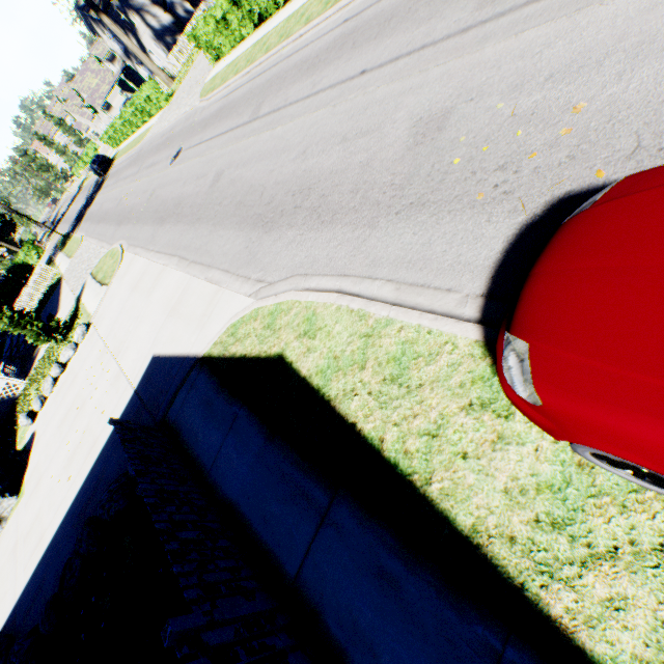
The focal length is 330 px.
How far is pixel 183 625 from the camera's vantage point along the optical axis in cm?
268

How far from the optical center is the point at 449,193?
436 centimetres

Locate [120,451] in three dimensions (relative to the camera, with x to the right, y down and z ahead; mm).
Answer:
(-4665, 2648, 7336)

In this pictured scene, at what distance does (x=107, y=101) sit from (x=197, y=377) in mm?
70007

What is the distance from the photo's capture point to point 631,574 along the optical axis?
205 cm

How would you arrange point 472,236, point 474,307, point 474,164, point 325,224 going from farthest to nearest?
point 325,224, point 474,164, point 472,236, point 474,307

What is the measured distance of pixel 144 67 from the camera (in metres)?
41.5

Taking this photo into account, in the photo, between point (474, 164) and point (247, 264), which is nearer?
point (474, 164)

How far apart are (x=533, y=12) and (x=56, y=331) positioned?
19.1 metres

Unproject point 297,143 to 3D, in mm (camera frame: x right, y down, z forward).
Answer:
(-835, -4522, 7973)

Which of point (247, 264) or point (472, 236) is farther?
point (247, 264)

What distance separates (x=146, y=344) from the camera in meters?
8.81

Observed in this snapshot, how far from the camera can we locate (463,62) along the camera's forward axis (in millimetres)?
5258

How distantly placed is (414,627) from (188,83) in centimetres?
3250

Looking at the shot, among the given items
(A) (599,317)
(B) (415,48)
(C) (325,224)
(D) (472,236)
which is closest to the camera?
(A) (599,317)

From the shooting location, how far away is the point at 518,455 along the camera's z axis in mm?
2652

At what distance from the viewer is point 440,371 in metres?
3.34

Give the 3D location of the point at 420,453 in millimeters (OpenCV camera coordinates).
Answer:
(839, 1152, 3139)

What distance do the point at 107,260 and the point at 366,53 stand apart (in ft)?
49.7

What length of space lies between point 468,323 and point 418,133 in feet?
11.8

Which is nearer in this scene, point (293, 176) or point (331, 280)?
point (331, 280)

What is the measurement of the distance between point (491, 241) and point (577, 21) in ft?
10.5

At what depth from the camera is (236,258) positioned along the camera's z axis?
7.55 m
